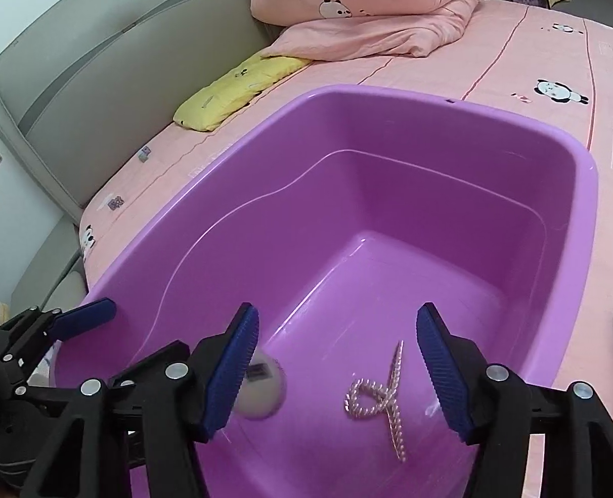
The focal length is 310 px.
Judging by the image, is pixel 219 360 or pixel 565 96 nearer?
pixel 219 360

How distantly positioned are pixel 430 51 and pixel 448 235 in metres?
0.634

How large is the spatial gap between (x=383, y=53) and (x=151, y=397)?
0.882 meters

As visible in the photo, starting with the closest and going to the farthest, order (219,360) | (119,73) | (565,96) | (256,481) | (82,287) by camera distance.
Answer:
(219,360)
(256,481)
(565,96)
(82,287)
(119,73)

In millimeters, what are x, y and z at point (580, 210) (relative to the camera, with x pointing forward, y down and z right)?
(105, -17, 130)

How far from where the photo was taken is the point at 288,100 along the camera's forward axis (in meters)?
0.704

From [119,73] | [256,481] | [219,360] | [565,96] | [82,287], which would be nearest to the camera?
[219,360]

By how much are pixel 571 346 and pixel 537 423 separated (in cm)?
24.7

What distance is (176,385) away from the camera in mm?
71

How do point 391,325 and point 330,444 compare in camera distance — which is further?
point 391,325

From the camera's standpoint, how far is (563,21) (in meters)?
0.602

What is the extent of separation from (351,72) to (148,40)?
63.2 cm

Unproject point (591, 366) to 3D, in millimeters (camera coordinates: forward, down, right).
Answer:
(185, 118, 266)

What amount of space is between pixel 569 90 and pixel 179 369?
0.747 m

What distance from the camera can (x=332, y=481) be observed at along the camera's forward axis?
228mm

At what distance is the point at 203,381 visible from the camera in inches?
3.02

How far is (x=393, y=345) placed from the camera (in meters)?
0.287

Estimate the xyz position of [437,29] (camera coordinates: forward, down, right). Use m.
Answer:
(0.616, -0.582, 0.332)

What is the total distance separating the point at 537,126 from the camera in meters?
0.147

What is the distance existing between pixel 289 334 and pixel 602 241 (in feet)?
1.286

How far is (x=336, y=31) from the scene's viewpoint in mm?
720

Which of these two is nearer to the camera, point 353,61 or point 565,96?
point 565,96

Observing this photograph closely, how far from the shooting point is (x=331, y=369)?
0.296m
